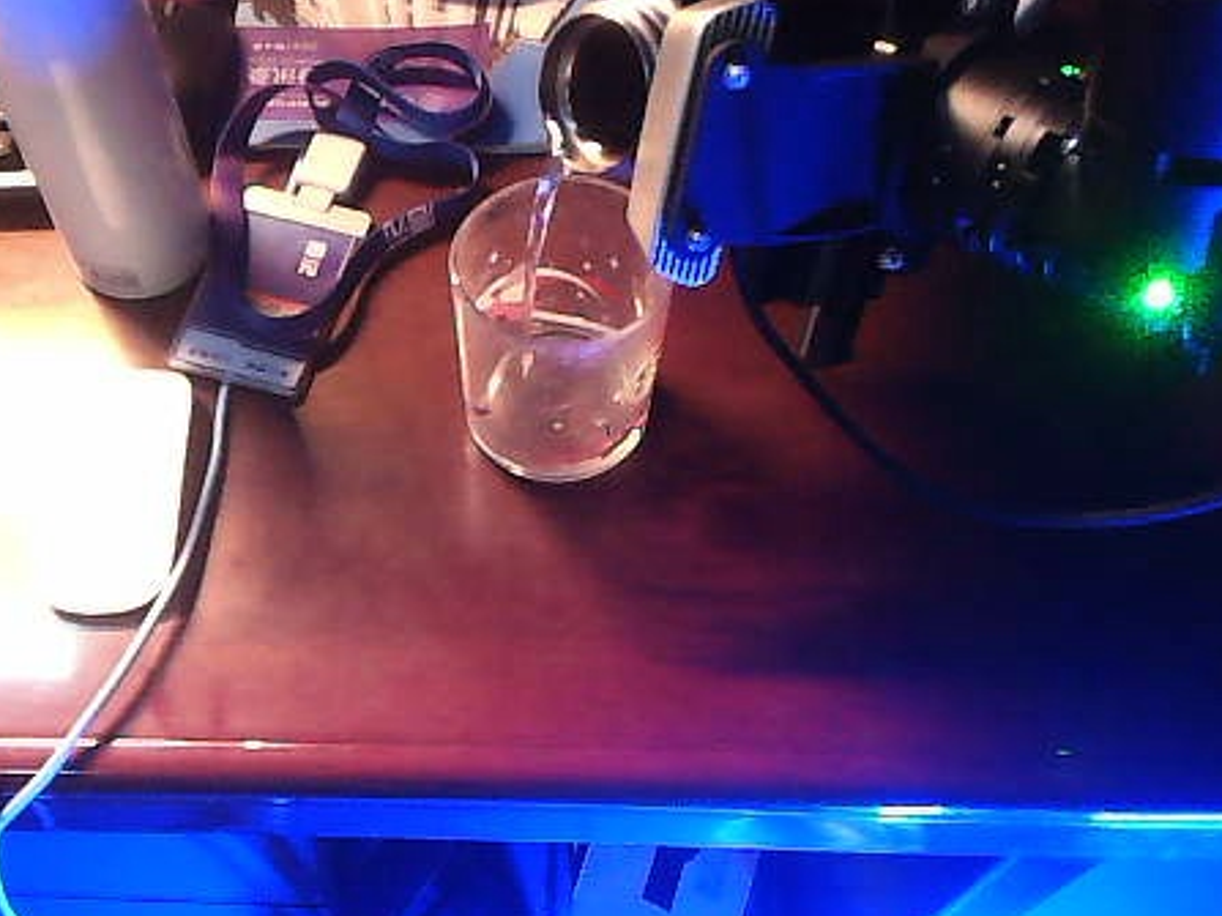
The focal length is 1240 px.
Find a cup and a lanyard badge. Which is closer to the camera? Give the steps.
Cup: pixel (559, 362), depth ~ 42.7 cm
Lanyard badge: pixel (291, 252), depth ~ 55.3 cm
Compare the depths: 42.7 < 55.3
Closer to the camera: cup
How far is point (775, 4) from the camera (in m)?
0.360
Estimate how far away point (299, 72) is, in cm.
60.7
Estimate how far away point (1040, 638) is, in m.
0.449
